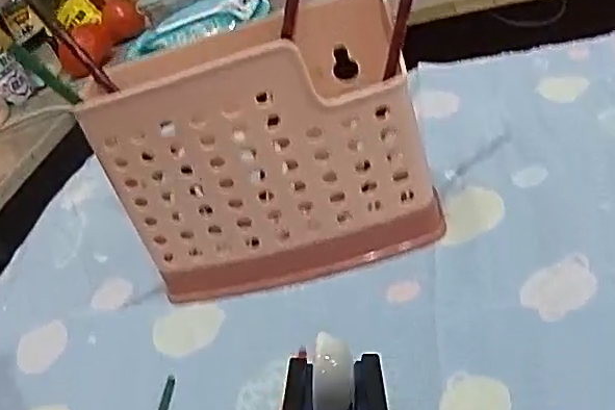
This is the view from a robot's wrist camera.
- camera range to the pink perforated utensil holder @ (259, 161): 354 millimeters
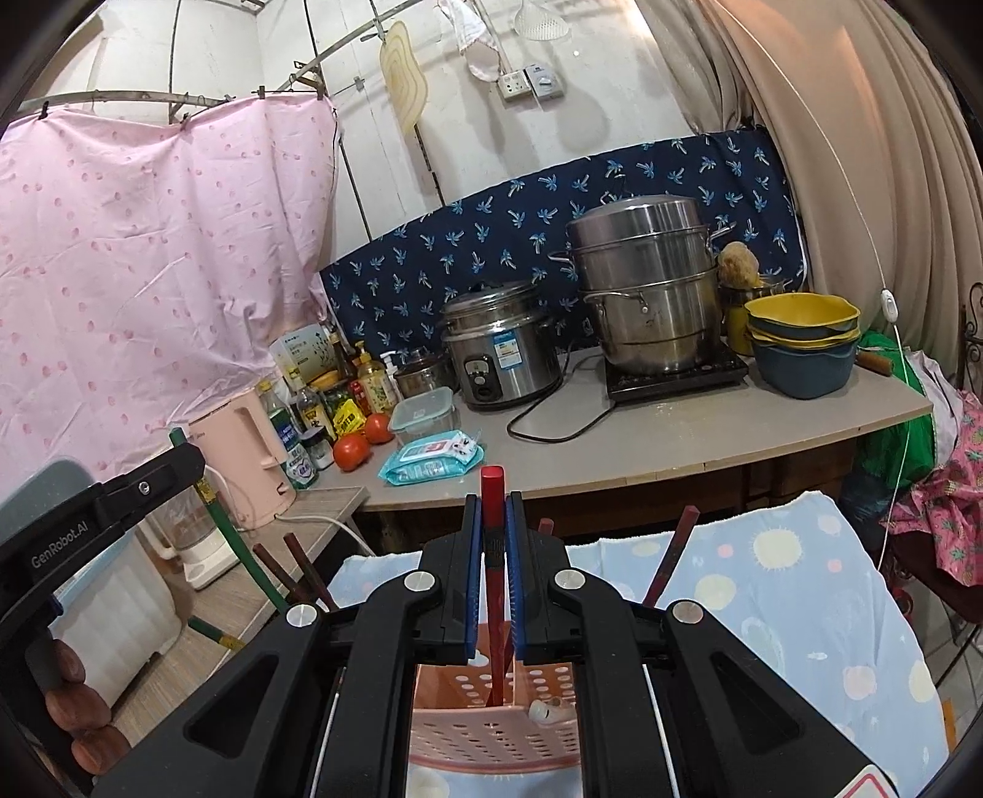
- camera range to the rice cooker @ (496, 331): 787 millimeters
